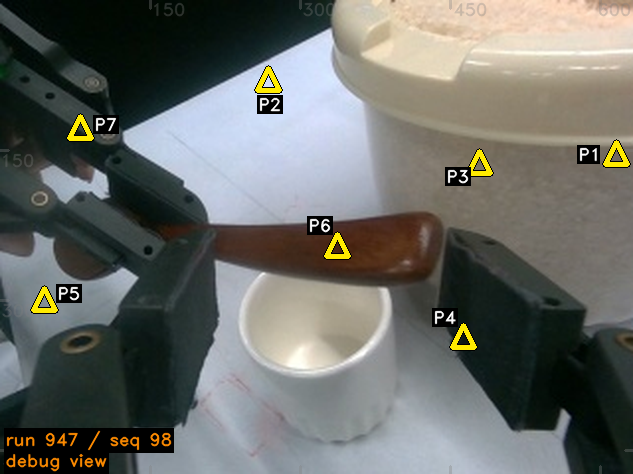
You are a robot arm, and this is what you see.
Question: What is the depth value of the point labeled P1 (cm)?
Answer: around 13.5 cm

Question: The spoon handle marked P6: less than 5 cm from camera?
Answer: no

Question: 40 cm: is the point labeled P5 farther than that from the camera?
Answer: no

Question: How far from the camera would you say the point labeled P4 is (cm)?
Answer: around 9.4 cm

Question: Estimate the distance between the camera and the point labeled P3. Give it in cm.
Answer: around 15.6 cm

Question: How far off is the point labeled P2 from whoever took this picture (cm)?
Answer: around 50.8 cm

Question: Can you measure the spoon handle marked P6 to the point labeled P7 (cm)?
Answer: around 10.6 cm

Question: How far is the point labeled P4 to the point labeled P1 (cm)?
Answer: around 8.5 cm

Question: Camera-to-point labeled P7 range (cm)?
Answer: around 14.3 cm

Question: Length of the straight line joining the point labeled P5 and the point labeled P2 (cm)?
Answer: around 34.1 cm

